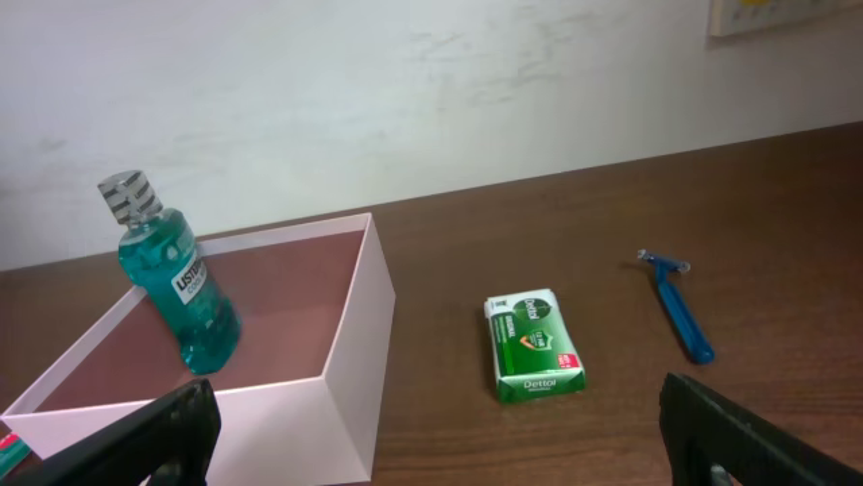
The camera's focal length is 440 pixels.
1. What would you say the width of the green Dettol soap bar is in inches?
2.1 inches.
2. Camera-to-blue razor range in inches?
14.8 inches.
